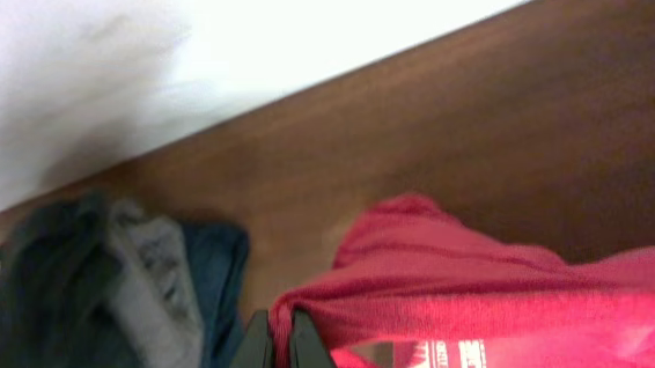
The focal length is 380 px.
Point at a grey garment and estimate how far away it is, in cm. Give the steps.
Location: (154, 310)
Edge pixels: (110, 312), (193, 293)
Apparent span = √((193 − 110)² + (312 − 293)²) = 85 px
Real span ≈ 6.8 cm
Depth = focal length × real span ÷ apparent span = 380 × 6.8 ÷ 85 = 30.4 cm
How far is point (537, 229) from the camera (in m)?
0.281
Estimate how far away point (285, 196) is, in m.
0.369
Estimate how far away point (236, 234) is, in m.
0.371
